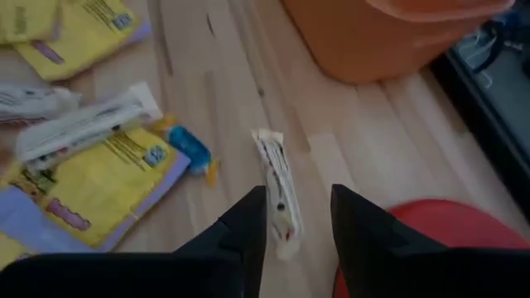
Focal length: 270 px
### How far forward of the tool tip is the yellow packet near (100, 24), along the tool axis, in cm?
11.7

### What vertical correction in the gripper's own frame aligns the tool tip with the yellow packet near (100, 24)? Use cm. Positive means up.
7.3

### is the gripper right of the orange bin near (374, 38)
No.

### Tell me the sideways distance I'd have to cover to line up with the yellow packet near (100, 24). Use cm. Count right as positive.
-13.2

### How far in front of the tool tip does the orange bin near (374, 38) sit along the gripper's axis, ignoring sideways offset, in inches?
3.8

